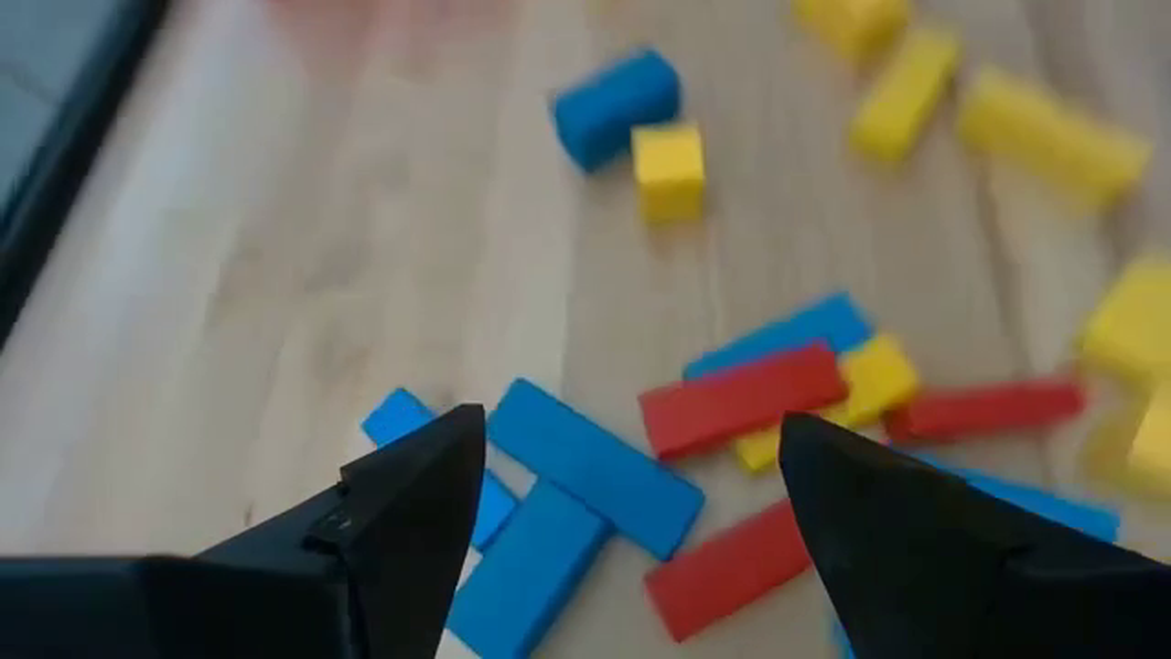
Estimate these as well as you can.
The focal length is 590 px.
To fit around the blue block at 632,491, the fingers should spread 2.8 centimetres.
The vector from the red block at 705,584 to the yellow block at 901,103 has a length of 24.0 centimetres.
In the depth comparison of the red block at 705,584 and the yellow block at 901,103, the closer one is the red block.
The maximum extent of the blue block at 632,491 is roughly 9.0 centimetres.
